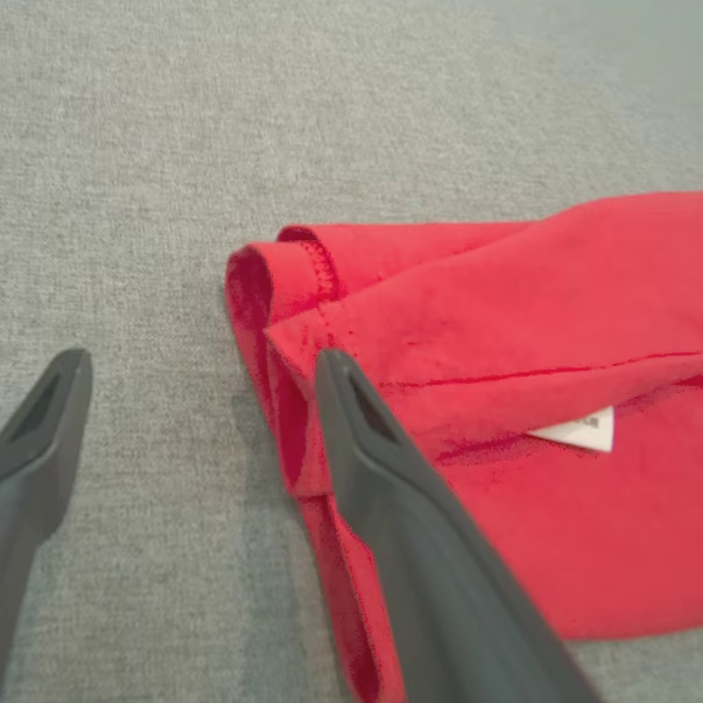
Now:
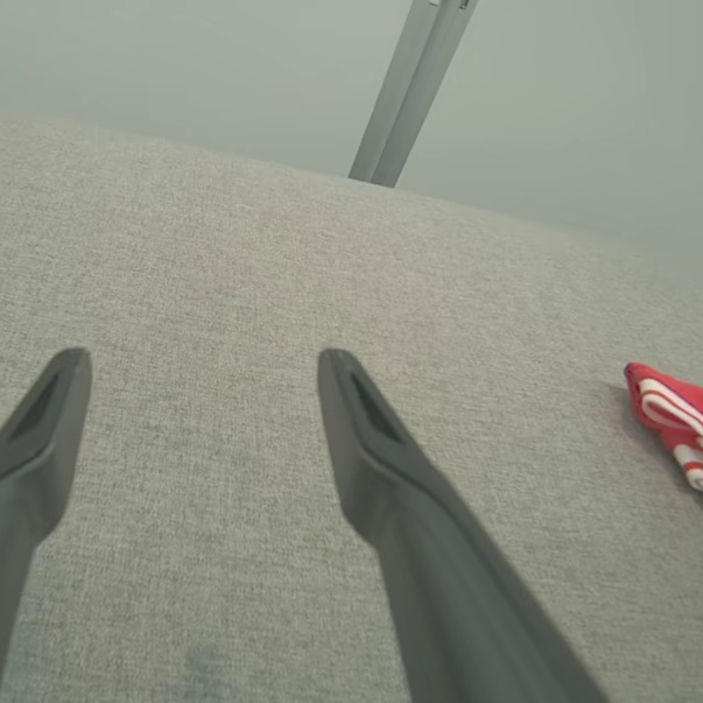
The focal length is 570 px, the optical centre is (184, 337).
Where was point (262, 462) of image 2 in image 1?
[101, 327]
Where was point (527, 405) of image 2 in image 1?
[458, 202]
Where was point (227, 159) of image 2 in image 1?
out of view
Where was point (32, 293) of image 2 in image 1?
out of view
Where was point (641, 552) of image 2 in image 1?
hidden
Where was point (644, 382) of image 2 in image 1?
moved
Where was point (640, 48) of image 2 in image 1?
out of view
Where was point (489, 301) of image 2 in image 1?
[413, 66]
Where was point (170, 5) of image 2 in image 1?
out of view
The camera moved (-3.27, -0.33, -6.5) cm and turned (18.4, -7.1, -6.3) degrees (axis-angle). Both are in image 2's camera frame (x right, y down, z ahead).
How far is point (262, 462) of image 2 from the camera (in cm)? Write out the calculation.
In image 1: (101, 327)
Lens distortion: small
Without the rotation = (101, 327) rotated by (-18.4, 7.1, 6.3) degrees = (162, 509)
Parallax in x = 162 - 262 = -100 px
Pixels from centre = 162 - 184 = -22 px
Depth = (focal length * move right - pixels from centre * move ahead) / parallax = (570 * (-3.27) - (-22) * (-6.5)) / (-100) = (-1863.9 - 143) / (-100) = -2006.9 / (-100) = 20.1 cm
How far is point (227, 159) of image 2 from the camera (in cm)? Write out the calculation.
In image 1: out of view, so can't triangulate
Depth ≈ 41.5 cm
